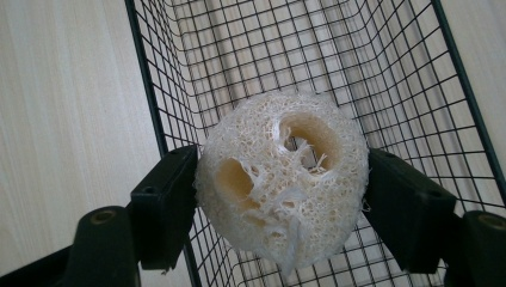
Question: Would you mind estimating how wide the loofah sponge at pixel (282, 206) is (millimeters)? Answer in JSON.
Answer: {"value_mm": 55}

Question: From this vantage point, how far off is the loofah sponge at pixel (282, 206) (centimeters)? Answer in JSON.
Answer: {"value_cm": 7.9}

